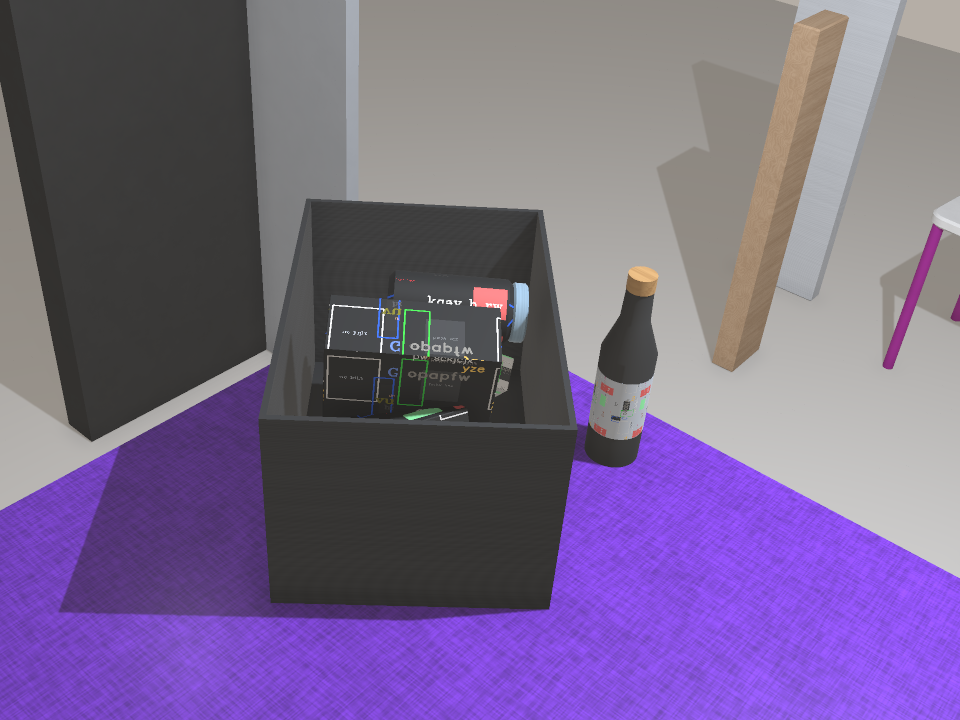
[INFO] the box at [409, 357] z distance from camera: 96.4 centimetres
[INFO] far object the point at [617, 234] vs the point at [684, 501]: the point at [617, 234]
[INFO] the bottle at [624, 376] depth estimate: 111.0 centimetres
[INFO] the point at [335, 69] depth value: 213.3 centimetres
